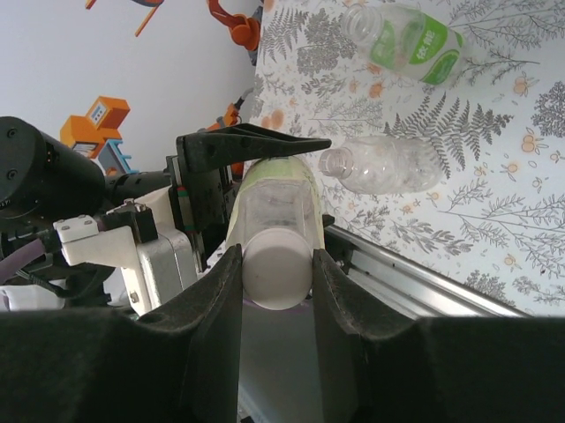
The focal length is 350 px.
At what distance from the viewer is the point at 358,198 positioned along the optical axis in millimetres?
519

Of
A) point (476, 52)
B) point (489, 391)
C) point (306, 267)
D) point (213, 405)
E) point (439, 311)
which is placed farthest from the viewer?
point (439, 311)

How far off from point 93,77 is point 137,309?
58.6cm

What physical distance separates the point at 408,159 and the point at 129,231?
320mm

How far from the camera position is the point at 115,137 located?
0.67 metres

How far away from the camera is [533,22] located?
334 millimetres

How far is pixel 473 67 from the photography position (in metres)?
0.38

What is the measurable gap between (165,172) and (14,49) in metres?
0.50

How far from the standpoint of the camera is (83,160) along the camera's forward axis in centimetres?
22.9

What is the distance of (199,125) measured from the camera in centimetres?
76.4

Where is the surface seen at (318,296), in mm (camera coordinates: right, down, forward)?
(12, 30, 122)

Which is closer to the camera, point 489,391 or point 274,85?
point 489,391

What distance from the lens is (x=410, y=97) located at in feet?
1.45

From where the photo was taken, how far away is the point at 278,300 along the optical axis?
0.14 metres

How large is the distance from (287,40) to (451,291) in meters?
0.51

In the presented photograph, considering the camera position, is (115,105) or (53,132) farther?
(115,105)

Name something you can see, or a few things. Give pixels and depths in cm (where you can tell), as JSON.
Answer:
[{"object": "bright green label", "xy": [428, 40], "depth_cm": 33.4}, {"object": "pale yellow-green printed label", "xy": [281, 169], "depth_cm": 20.5}, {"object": "colourless clear plastic bottle", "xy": [397, 165]}, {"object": "fern-printed table cover", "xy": [495, 211], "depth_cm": 36.8}]

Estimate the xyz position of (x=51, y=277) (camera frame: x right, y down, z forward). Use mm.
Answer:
(-153, 44, 226)
